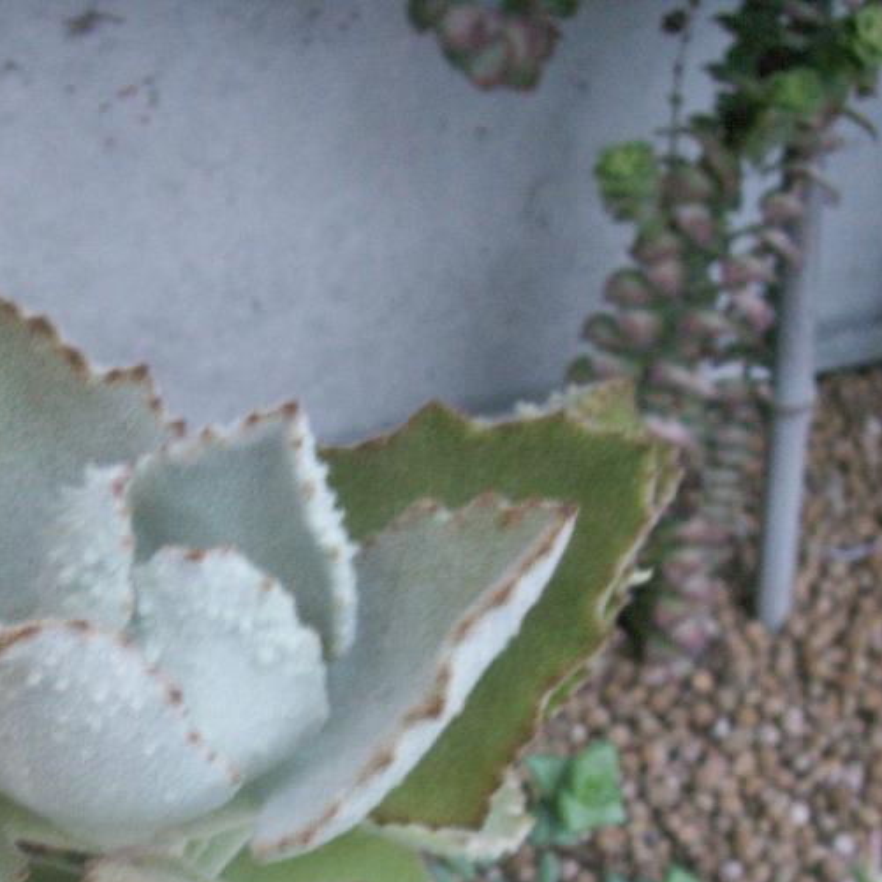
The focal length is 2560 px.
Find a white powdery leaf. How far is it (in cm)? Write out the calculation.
Position in the image: (411, 657)
Opposite edges: (277, 854), (534, 502)
Apparent size = √((534 − 277)² + (854 − 502)²) = 436 px
Real size ≈ 6.5 cm
Depth = focal length × real size / apparent size = 2560 × 6.5 / 436 = 38.2 cm
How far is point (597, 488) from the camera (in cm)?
41.3
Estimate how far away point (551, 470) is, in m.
0.42
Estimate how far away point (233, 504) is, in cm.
39.9
